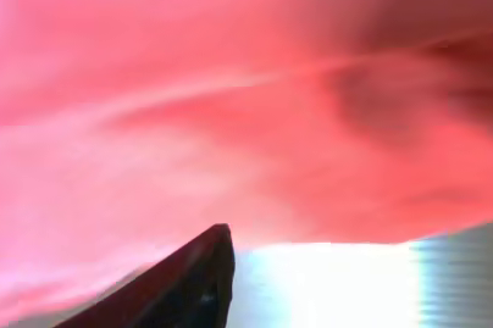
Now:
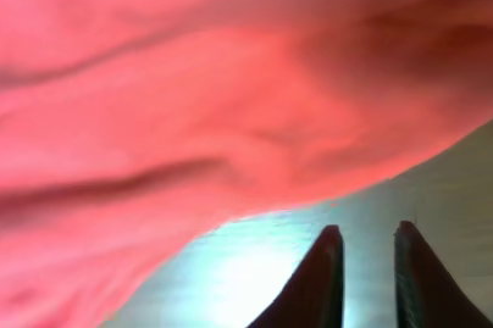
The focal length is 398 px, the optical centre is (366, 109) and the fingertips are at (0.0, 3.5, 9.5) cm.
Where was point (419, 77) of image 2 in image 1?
[488, 130]
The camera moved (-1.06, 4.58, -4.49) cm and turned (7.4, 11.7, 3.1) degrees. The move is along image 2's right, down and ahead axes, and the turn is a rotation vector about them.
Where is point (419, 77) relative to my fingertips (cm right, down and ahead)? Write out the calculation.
Match in image 1: (488, 130)
Lens distortion: small
Corrected for the turn = (488, 130) rotated by (-7.4, -11.7, -3.1) degrees = (407, 176)
Shift in y = 176 - 77 = 99 px
Pixels from centre = 176 - 109 = 67 px
Depth = (focal length * move down - pixels from centre * move ahead) / shift = (398 * 4.58 - 67 * (-4.49)) / 99 = (1822.84 - (-300.83)) / 99 = 2123.67 / 99 = 21.5 cm
Right of the camera = (x - centre x) * depth / focal length = (419 - 366) * 21.5 / 398 = 2.9 cm
Down from the camera = (y - centre y) * depth / focal length = (77 - 109) * 21.5 / 398 = -1.7 cm
From the fingertips = (right, down, depth) - fingertips = (2.9, -1.7, 21.5) - (0.0, 3.5, 9.5) = (2.9, -5.2, 12.0) cm
Between the fingers? no
